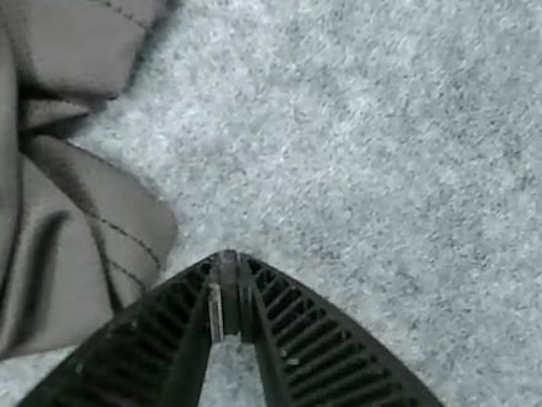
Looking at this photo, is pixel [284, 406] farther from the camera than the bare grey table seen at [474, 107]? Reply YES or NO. NO.
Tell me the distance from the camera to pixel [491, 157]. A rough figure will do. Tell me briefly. Along the camera's viewing axis, pixel [491, 157] is 7 in out.
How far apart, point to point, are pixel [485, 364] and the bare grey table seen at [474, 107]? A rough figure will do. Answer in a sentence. A straight line from pixel [485, 364] to the bare grey table seen at [474, 107] would be 3 in long.
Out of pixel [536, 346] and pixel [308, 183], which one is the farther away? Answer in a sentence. Out of pixel [536, 346] and pixel [308, 183], the one further from the camera is pixel [536, 346].
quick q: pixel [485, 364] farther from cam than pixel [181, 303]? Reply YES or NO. YES.
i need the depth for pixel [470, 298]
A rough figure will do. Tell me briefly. Pixel [470, 298] sits 7 in from the camera.
